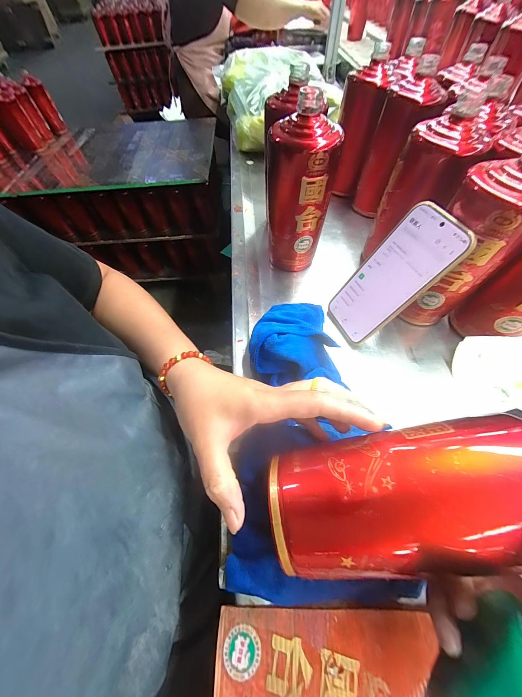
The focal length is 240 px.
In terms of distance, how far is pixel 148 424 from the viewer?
198mm

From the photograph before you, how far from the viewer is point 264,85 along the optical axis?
1.633 ft

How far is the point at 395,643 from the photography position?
0.18 metres

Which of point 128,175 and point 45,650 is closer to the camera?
point 45,650

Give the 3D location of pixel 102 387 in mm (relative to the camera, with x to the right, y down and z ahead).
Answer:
(-120, 29, 183)

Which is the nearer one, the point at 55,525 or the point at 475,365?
the point at 55,525

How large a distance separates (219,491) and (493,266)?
12.50 inches

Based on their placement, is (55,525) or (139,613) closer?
(55,525)

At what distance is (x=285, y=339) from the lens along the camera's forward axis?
0.863 ft

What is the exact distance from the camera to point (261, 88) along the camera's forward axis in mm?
496

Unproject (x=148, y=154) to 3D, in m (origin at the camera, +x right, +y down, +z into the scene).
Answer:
(-0.429, -0.743, 0.925)

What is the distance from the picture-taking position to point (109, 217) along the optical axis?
3.201 feet

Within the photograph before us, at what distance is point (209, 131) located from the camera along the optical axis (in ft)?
3.56

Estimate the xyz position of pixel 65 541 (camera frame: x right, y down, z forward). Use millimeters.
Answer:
(-113, 112, 140)

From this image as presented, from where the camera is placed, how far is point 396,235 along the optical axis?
0.870 feet

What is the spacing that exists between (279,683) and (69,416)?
236mm

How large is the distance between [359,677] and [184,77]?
68.12 inches

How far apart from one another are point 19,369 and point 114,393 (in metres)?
0.06

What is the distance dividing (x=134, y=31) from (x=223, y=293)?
1.85m

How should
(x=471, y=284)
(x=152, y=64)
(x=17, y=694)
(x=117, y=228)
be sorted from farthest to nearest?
(x=152, y=64) → (x=117, y=228) → (x=471, y=284) → (x=17, y=694)

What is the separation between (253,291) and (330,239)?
18.4 cm

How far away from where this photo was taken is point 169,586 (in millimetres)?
192

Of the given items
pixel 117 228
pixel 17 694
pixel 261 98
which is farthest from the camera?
pixel 117 228
